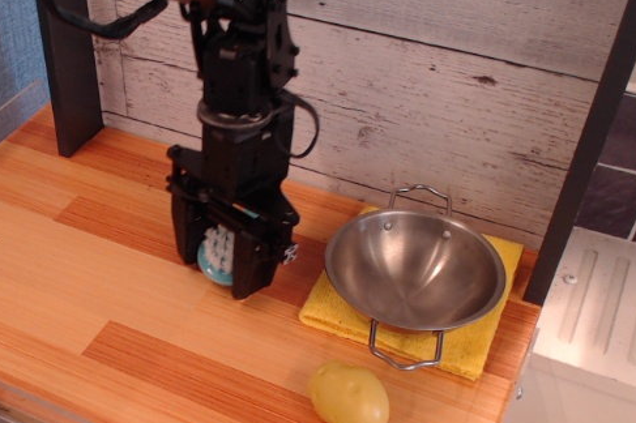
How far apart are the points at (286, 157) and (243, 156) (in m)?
0.04
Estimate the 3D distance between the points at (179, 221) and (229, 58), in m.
0.12
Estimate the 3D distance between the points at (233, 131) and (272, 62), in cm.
4.0
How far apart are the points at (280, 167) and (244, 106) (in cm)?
5.7
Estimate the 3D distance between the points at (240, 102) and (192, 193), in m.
0.08
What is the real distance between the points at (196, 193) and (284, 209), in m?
0.07
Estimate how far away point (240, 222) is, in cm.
45.3
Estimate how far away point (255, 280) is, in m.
0.46
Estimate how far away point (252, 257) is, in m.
0.44
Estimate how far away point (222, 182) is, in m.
0.44
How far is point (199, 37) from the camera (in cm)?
40.2
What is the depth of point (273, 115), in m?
0.43
